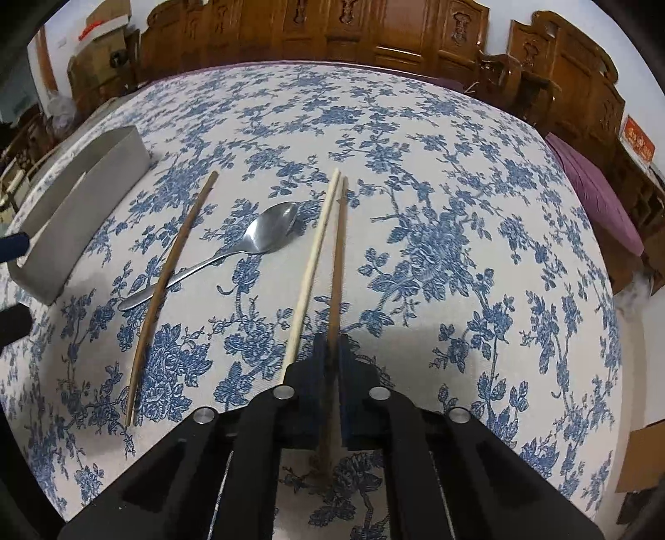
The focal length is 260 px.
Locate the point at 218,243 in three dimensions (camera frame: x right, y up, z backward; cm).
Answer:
(-7.7, 2.5, -16.2)

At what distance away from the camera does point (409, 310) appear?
0.462 feet

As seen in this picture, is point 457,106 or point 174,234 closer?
point 174,234

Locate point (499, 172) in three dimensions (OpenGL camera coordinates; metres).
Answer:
(0.188, 0.121, -0.222)

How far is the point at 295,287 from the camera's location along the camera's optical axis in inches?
5.78

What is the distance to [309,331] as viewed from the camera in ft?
0.44

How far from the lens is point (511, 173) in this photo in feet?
0.74

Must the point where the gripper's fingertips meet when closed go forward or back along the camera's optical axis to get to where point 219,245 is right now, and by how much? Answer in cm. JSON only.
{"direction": "forward", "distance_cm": 3.2}

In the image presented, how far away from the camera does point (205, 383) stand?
117 mm

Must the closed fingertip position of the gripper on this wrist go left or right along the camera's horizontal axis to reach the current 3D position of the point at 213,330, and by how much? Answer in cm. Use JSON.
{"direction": "left", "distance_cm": 6.8}

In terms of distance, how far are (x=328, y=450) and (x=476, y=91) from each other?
1007mm

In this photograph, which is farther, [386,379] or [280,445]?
[386,379]

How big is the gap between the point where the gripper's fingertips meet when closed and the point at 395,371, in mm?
35

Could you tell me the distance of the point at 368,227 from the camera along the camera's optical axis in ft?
0.56

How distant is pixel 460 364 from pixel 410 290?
0.05 metres

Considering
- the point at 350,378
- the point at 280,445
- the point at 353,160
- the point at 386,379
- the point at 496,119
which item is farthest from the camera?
the point at 496,119

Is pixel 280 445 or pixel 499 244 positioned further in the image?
pixel 499 244

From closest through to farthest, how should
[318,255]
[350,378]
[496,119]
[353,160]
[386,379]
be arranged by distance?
[350,378], [386,379], [318,255], [353,160], [496,119]

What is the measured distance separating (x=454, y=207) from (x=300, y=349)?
0.16 m

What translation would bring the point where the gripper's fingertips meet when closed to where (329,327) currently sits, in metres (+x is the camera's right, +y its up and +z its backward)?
(-0.002, 0.011, -0.006)

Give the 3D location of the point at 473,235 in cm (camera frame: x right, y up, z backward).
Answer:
(10.9, 3.5, -17.2)

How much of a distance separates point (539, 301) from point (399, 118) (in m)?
0.26

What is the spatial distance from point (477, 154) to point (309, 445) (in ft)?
1.03

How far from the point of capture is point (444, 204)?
186mm

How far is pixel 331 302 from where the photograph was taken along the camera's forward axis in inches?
5.62

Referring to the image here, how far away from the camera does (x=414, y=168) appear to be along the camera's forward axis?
20.8 cm

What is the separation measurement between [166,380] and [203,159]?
0.21 metres
